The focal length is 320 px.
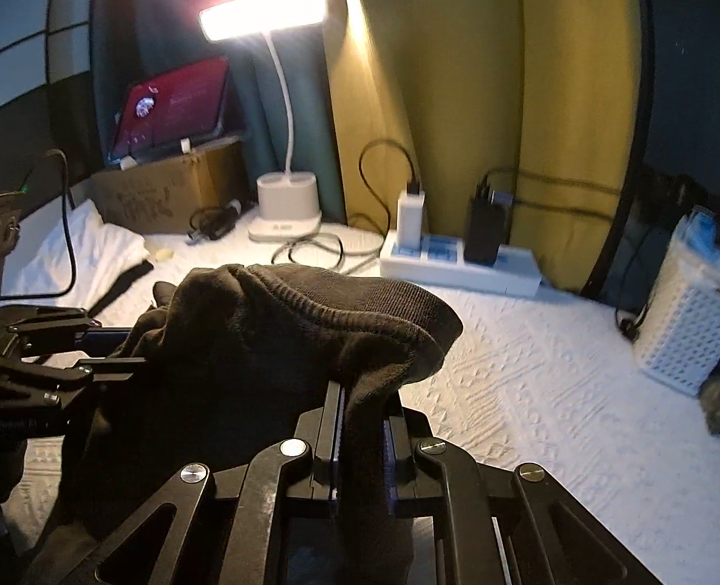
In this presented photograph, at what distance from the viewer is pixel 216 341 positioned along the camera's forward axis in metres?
0.132

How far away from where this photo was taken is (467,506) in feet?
0.170

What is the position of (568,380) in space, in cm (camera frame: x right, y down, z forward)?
(18.7, 7.7, 23.4)

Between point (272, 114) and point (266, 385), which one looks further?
point (272, 114)

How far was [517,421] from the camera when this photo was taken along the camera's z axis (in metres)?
0.209

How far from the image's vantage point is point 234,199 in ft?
1.636

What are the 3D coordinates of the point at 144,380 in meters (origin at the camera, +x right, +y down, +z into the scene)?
(-0.112, 0.044, 0.133)

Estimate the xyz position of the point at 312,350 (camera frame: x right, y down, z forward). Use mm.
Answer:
(-17, 21, 114)

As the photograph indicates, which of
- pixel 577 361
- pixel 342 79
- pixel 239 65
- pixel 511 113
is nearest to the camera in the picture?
pixel 577 361

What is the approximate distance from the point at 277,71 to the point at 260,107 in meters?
0.076

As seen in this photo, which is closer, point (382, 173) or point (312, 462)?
point (312, 462)

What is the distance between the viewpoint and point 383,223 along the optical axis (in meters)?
0.439

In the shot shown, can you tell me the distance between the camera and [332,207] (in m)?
0.473

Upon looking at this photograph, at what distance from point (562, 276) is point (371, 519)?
1.166ft

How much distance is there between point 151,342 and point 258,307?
0.214 feet

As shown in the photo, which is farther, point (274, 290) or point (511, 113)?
point (511, 113)

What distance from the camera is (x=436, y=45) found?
0.248 m

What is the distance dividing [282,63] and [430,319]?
1.287 feet

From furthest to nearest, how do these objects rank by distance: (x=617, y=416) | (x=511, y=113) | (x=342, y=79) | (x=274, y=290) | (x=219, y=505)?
(x=342, y=79)
(x=511, y=113)
(x=617, y=416)
(x=274, y=290)
(x=219, y=505)

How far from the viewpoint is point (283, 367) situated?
121 mm

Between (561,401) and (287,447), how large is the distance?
0.243 metres

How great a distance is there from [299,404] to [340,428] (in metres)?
0.041

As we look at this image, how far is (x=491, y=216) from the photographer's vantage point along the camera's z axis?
30.3 centimetres
